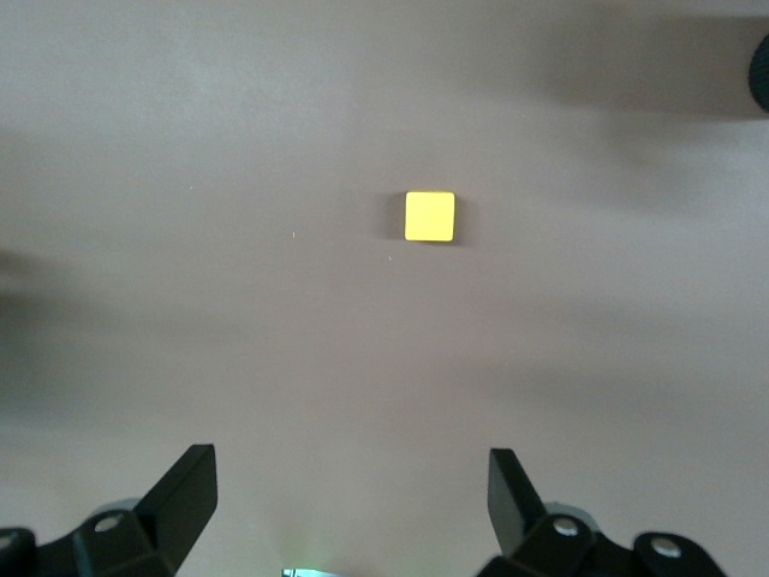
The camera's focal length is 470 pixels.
**Question:** What's the vertical misalignment between the gripper heading and the yellow block @ 428,209, seen in the wrist cam? Roughly is fine.
**Answer:** You need 105 mm up.

**Question:** teleop check: sideways distance from claw to the yellow block @ 428,209? Roughly is fine.
**Answer:** 56 mm right or so.

**Question:** What's the range from the camera to the yellow block @ 428,209? Roughly is fine.
**Answer:** Depth: 476 mm.

